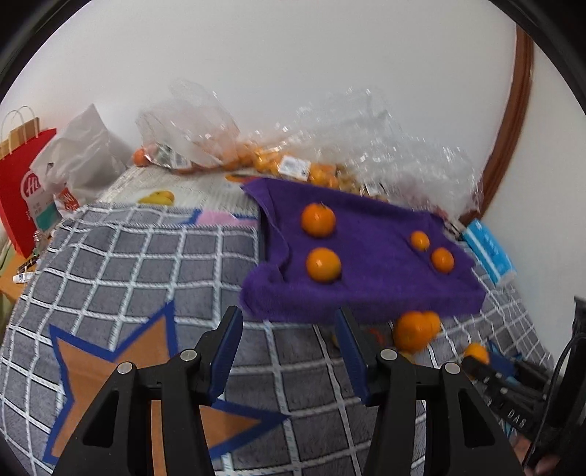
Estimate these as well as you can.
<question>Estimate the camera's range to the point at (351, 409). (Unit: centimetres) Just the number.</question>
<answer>13.4</answer>
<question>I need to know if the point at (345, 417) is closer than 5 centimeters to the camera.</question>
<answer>no</answer>
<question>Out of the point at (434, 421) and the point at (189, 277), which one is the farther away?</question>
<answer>point at (189, 277)</answer>
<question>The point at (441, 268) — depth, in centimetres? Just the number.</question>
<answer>28.8</answer>
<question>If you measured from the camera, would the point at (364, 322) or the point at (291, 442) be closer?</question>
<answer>point at (291, 442)</answer>
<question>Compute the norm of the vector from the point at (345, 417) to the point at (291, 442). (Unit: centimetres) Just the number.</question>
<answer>4.4</answer>
